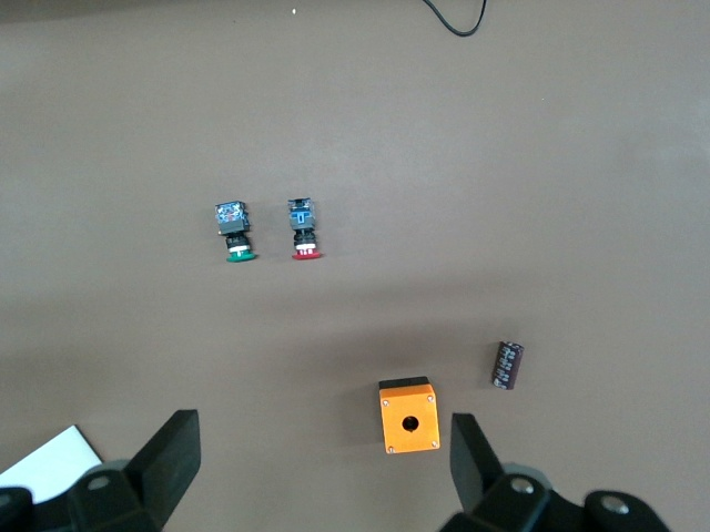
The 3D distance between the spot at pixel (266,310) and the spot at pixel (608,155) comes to 0.52 metres.
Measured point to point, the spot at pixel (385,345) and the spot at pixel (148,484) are 0.51 metres apart.
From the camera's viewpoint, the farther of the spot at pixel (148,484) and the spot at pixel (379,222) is the spot at pixel (379,222).
